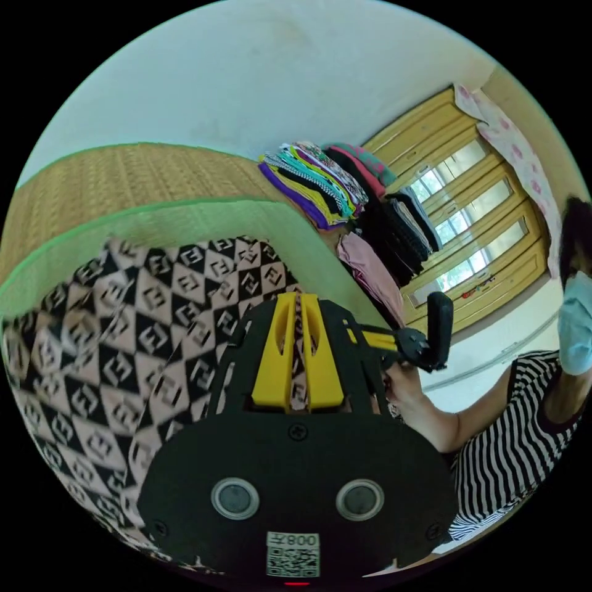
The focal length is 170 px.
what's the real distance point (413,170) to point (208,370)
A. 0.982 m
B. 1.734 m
B
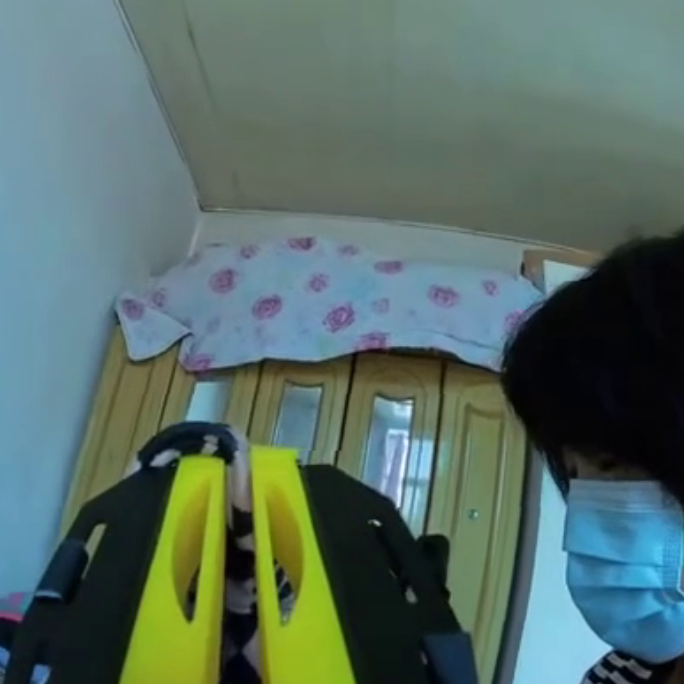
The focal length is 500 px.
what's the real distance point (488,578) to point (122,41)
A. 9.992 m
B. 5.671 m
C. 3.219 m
C
